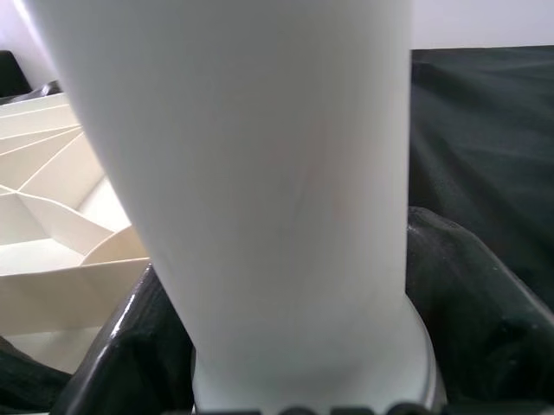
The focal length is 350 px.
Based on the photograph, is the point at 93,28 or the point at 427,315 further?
the point at 427,315

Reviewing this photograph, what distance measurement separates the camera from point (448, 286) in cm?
6.1

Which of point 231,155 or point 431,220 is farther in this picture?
point 431,220

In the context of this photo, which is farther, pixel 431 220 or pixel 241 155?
pixel 431 220

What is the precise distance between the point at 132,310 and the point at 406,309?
48mm

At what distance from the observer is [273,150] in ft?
0.158

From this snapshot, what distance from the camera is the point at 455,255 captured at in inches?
2.44

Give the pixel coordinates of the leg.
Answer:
(260, 189)

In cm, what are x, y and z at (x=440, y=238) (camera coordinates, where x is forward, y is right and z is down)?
(6.7, 3.1, 0.7)

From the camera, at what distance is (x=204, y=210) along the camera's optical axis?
5.4 centimetres

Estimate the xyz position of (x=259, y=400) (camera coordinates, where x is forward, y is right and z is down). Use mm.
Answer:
(60, -3, 34)

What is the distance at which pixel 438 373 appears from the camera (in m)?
0.063

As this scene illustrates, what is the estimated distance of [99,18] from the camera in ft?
0.138

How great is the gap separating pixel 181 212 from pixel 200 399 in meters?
0.034

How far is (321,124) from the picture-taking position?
47 millimetres

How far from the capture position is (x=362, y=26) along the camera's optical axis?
0.139 ft
